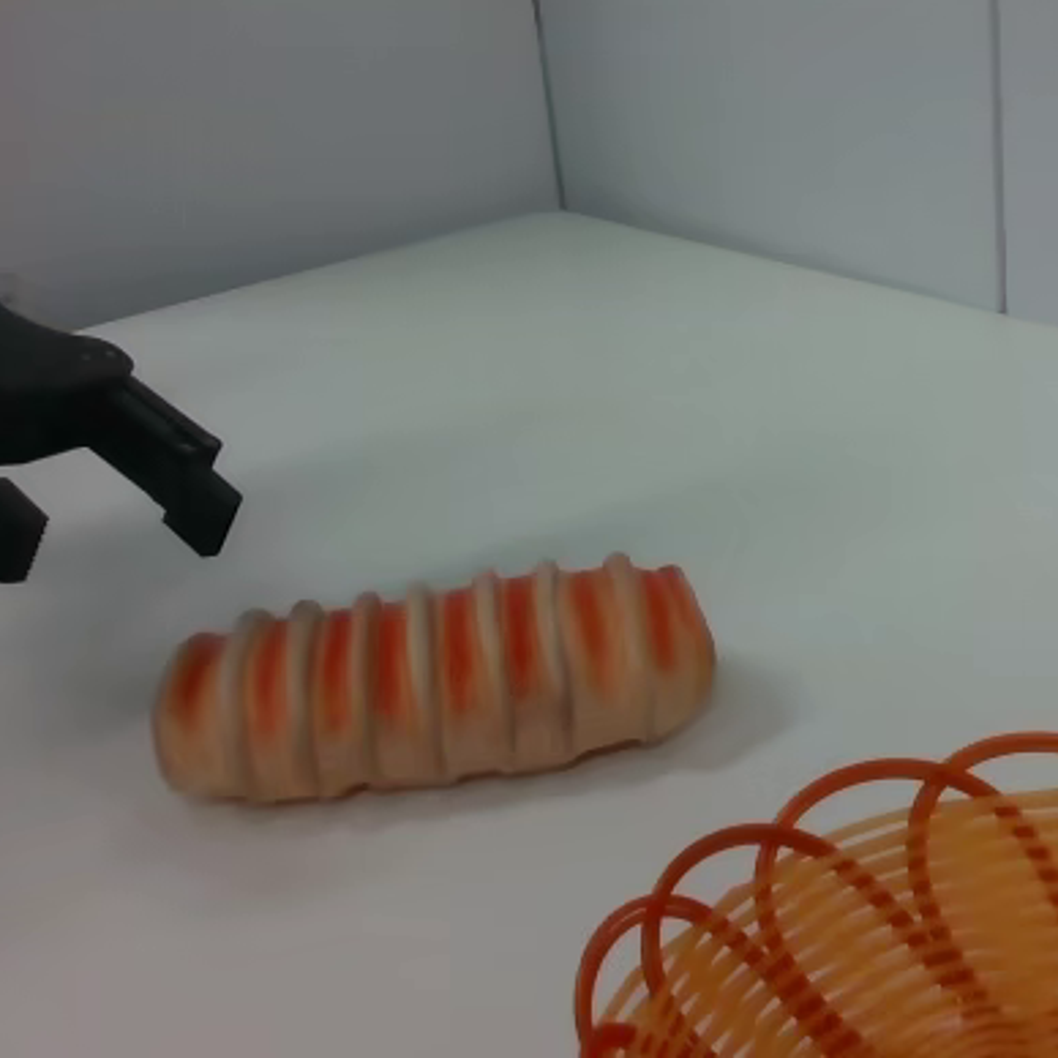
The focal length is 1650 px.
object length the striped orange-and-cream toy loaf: 6 inches.
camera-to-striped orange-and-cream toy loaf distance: 16 inches.
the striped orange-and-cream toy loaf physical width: 2 inches.
